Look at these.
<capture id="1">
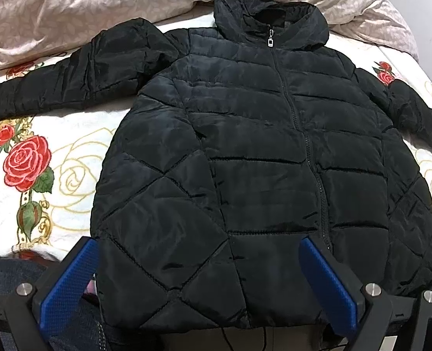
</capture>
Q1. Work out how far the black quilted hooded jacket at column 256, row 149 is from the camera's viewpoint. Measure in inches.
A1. 11.0

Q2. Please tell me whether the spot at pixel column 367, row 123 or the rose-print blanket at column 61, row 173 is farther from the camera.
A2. spot at pixel column 367, row 123

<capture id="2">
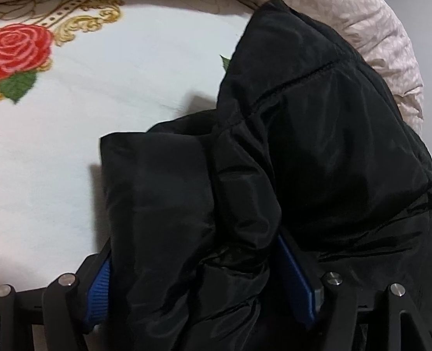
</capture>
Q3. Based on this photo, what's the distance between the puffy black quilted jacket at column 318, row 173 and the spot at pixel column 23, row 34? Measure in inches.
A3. 8.3

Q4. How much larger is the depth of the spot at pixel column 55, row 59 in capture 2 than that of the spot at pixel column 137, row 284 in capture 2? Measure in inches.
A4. 1.7

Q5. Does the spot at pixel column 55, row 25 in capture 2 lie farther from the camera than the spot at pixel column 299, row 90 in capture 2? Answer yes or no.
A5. yes

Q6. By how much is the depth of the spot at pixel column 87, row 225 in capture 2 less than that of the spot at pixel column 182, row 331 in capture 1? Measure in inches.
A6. 3.1

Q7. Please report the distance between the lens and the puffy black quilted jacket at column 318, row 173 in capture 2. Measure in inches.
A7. 3.8

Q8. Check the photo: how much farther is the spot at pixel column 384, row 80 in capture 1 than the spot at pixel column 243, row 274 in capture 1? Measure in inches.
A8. 11.0

